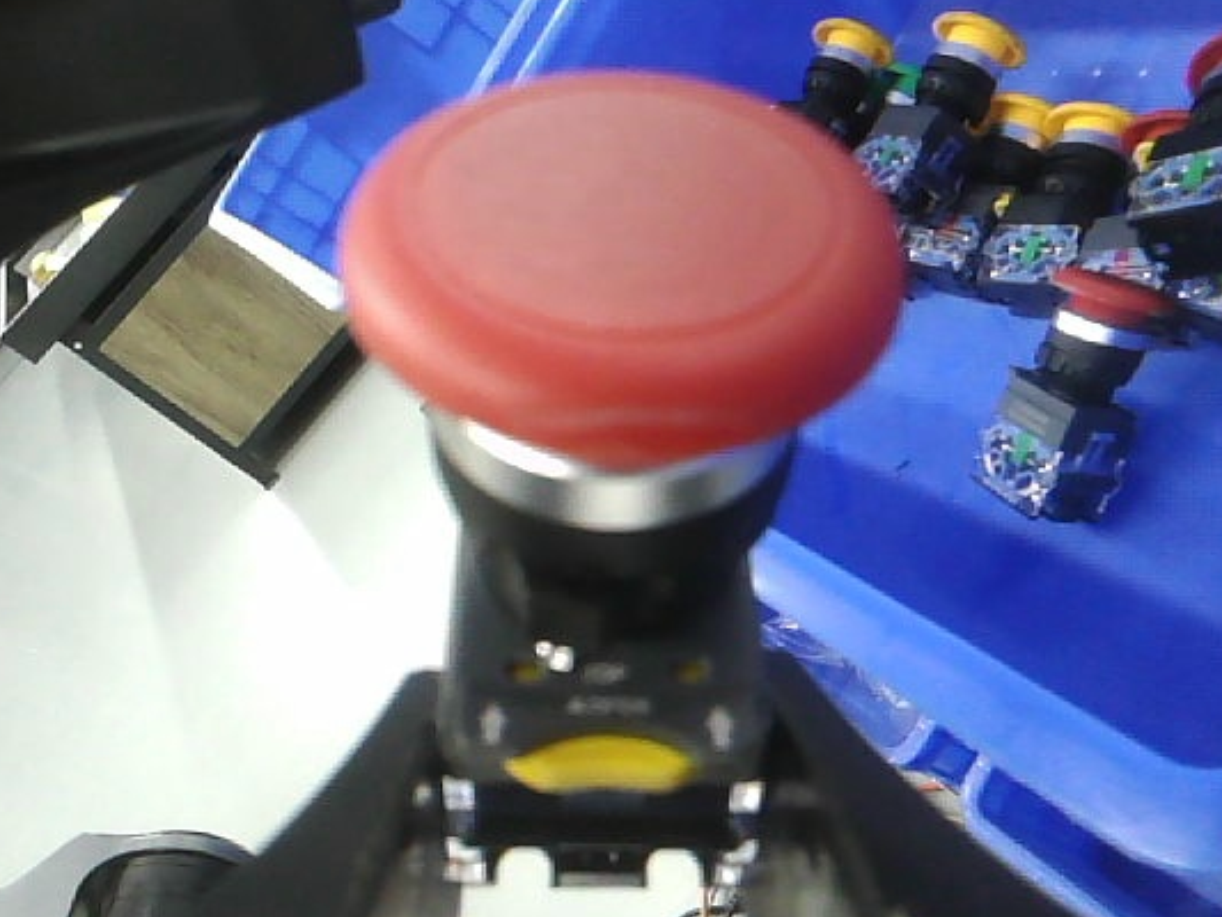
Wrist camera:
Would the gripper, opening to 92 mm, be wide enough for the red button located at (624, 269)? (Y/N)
Y
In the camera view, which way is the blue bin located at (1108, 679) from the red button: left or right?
right
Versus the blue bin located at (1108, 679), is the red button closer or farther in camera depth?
closer
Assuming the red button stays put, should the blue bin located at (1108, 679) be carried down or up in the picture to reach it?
up
